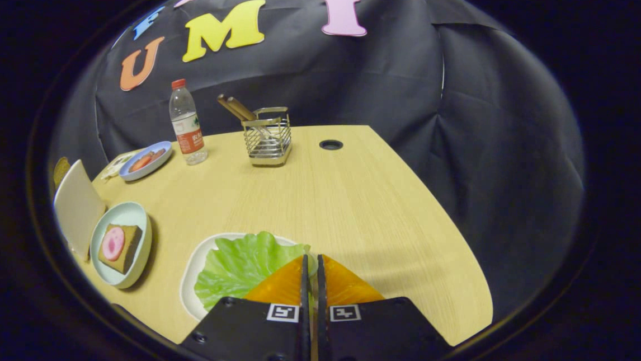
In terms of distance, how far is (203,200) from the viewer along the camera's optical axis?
0.25 meters

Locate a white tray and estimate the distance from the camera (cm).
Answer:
(191, 279), 12.7 cm

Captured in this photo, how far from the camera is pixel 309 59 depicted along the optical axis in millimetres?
504

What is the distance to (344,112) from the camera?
0.65m

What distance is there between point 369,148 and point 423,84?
480 millimetres

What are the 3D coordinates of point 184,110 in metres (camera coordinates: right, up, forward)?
(-0.294, 0.173, 0.275)

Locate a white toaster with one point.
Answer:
(78,206)

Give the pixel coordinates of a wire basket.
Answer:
(268, 139)

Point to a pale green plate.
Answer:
[135,215]

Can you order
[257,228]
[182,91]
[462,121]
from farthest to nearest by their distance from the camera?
[462,121] > [182,91] > [257,228]

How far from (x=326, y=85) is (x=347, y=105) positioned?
11.9cm

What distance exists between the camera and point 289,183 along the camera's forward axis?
29.9 centimetres

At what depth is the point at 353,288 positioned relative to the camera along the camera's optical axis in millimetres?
88

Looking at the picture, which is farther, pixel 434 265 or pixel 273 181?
pixel 273 181

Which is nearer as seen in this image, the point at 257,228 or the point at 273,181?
the point at 257,228

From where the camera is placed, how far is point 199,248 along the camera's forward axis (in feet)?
0.53

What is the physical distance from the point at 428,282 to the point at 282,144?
0.35m

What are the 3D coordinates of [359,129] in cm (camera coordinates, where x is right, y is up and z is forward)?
(12.1, 18.2, 52.9)

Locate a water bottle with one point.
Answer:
[187,125]

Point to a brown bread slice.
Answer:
(124, 251)

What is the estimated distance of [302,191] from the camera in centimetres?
28.1

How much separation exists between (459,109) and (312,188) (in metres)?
0.65

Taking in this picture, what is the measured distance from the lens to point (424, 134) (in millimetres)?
657
